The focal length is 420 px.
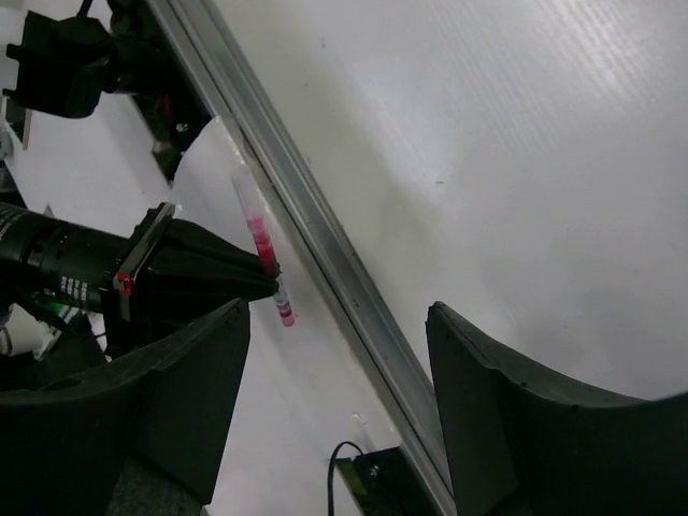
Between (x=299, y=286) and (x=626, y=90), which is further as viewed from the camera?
(x=299, y=286)

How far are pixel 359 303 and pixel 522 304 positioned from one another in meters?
0.158

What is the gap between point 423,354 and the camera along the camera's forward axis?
0.393 meters

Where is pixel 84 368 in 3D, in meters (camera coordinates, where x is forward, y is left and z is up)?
(0.843, 0.543, -0.229)

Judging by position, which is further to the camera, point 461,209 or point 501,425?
point 461,209

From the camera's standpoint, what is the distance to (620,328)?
293 mm

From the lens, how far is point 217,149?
1.549ft

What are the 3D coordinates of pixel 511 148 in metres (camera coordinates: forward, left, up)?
(0.304, -0.114, 0.077)

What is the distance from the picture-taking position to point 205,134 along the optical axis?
0.476m

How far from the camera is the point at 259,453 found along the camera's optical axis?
0.589m

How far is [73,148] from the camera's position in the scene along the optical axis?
2.236ft

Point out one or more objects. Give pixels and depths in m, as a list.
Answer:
- pen (261,239): 0.252 m
- metal rail (323,226): 0.423 m

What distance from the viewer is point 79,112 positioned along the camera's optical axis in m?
0.419

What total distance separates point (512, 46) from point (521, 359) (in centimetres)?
26.5

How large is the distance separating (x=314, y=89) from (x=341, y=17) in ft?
0.211

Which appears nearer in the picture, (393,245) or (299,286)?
(393,245)

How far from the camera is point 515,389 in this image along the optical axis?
7.3 centimetres

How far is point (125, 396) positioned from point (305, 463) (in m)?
0.523
